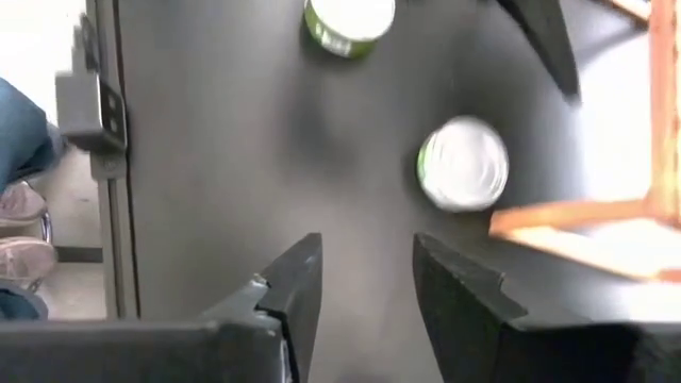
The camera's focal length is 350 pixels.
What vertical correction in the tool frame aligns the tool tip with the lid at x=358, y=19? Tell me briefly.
It's 4 in up.
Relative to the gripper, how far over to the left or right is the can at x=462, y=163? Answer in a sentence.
Seen from the wrist camera, the can at x=462, y=163 is offset from the fingertips by 4 in to the right.
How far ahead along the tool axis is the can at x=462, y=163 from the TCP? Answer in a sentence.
The along-axis distance from the fingertips to the can at x=462, y=163 works out to 9 in.
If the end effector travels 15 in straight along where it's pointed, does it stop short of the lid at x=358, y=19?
Nope.
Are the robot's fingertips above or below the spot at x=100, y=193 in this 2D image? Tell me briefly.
In the 2D image, the robot's fingertips are below the spot at x=100, y=193.
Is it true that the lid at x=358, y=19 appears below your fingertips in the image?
Nope.
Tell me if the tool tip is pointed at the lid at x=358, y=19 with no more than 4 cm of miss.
Nope.
